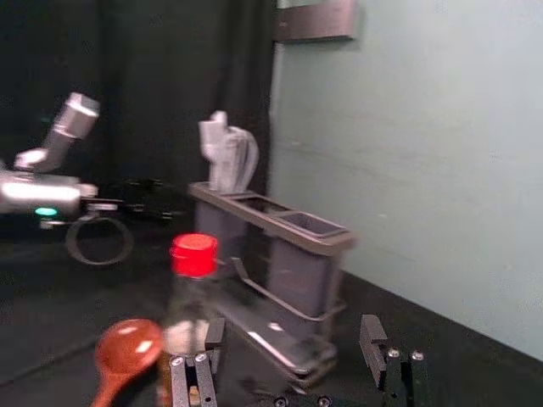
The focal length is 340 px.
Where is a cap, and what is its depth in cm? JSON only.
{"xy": [193, 252], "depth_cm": 23.2}
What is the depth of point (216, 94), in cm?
99.7
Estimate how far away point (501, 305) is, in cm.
71.5
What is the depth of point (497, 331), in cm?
72.6
